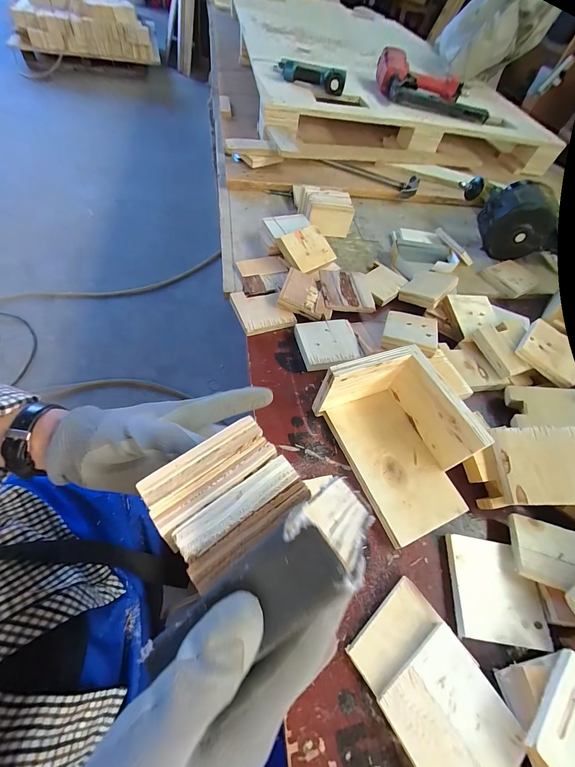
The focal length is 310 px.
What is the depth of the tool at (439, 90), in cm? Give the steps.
Edges: (377, 64), (487, 121)
Physical size across the view ≈ 37.1 cm
Size in the image = sqrt((487 - 377)^2 + (121 - 64)^2) = 124 px
Distance = focal length * physical size / size in the image = 310 * 37.1 / 124 = 92.8 cm
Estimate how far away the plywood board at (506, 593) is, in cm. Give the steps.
Edges: (499, 543), (499, 644)
Physical size across the view ≈ 10.6 cm
Size in the image = 644 - 543 = 101 px
Distance = focal length * physical size / size in the image = 310 * 10.6 / 101 = 32.5 cm
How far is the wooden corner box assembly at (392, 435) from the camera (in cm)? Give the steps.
Edges: (359, 358), (455, 518)
Physical size across the view ≈ 21.6 cm
Size in the image = sqrt((455 - 359)^2 + (518 - 358)^2) = 187 px
Distance = focal length * physical size / size in the image = 310 * 21.6 / 187 = 35.8 cm
